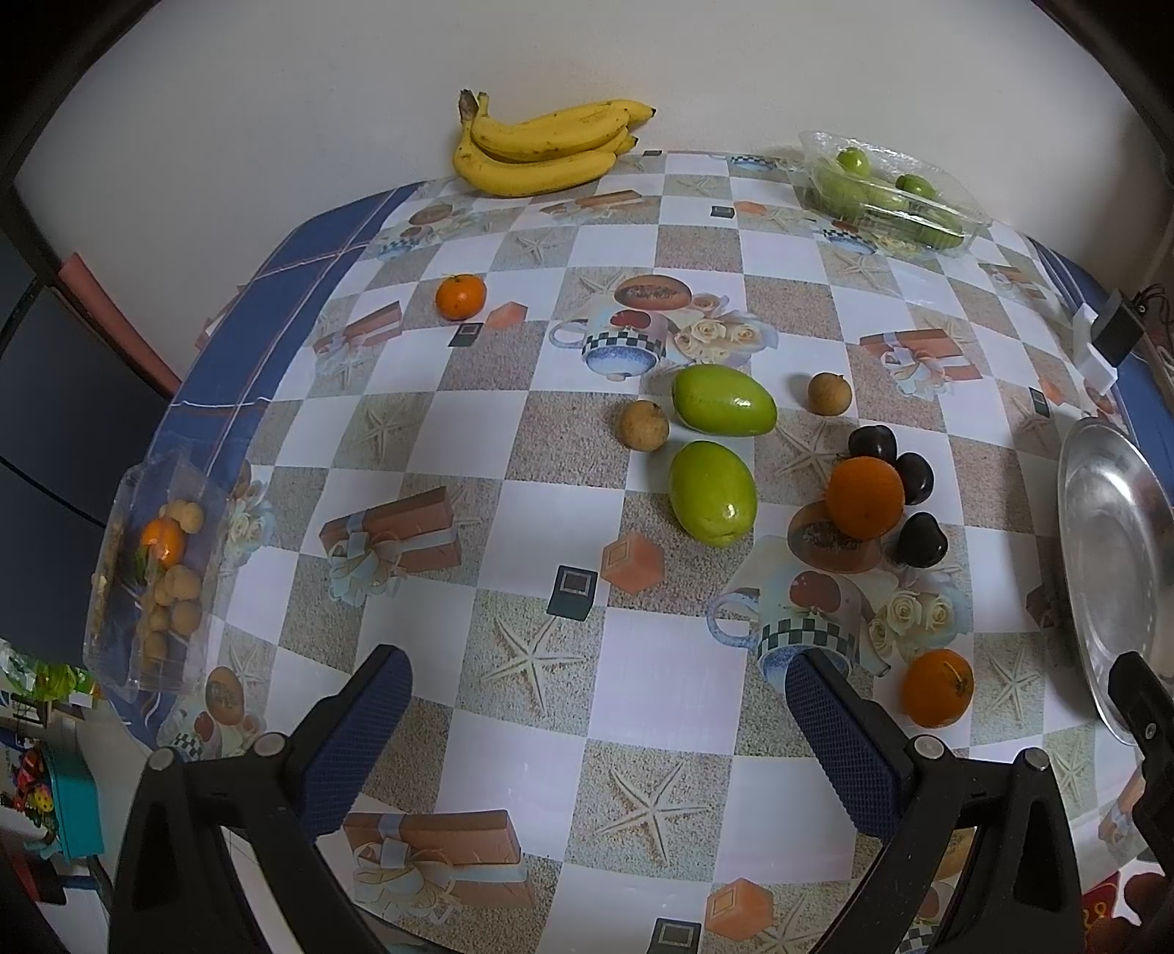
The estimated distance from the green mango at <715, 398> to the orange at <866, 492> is 8.6 cm.
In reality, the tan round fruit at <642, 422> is 2.5 cm wide.
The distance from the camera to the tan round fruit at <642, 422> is 22.2 cm.
